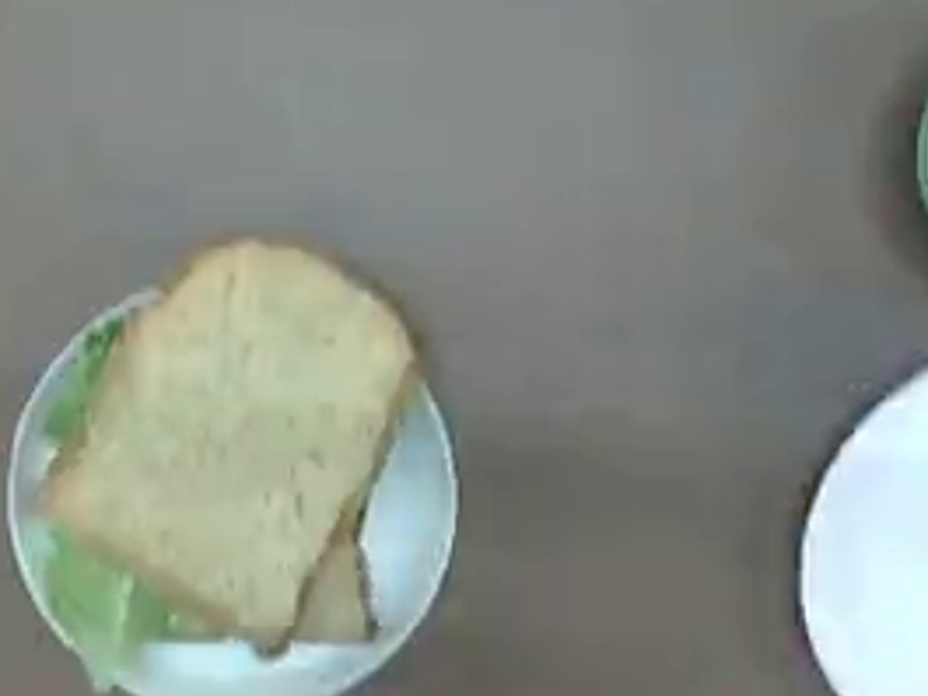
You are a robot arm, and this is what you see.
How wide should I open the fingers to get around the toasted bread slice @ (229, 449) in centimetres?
Approx. 10.7 cm
